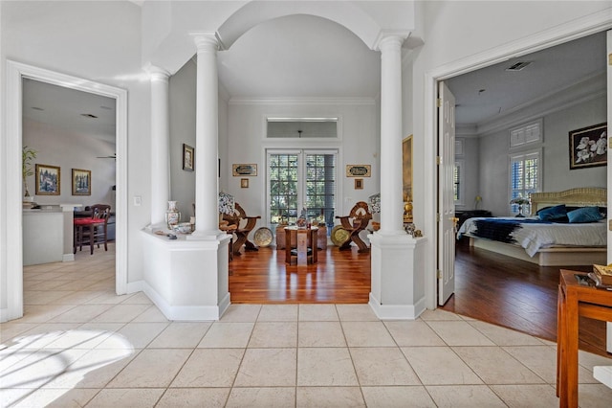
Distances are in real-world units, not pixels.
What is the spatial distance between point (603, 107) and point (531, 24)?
4.46 m

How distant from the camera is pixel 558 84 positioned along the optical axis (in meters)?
5.29

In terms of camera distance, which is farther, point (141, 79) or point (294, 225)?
point (294, 225)

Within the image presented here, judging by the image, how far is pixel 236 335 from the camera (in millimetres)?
2334

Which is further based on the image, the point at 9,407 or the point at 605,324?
the point at 605,324

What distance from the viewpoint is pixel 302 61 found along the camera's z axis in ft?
14.7

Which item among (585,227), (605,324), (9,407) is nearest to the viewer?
(9,407)

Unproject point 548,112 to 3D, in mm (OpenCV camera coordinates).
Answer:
(5206, -1961, 6109)

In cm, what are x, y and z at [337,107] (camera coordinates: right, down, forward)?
(67, -209, 618)

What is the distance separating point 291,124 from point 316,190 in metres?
1.55

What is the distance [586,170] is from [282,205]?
5.90m

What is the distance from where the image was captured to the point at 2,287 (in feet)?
8.38

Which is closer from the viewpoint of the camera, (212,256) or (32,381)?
(32,381)

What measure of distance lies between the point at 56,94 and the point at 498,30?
256 inches

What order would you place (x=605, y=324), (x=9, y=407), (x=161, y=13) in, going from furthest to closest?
(x=161, y=13), (x=605, y=324), (x=9, y=407)

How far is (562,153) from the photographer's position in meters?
5.85

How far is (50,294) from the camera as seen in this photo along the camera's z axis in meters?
3.26

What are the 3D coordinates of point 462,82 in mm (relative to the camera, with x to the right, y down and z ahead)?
(2858, -2211, 5199)

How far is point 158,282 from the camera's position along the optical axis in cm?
292

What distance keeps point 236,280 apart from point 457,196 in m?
7.20

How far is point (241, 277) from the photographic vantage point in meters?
3.87

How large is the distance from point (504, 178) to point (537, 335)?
6.35m

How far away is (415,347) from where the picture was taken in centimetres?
217
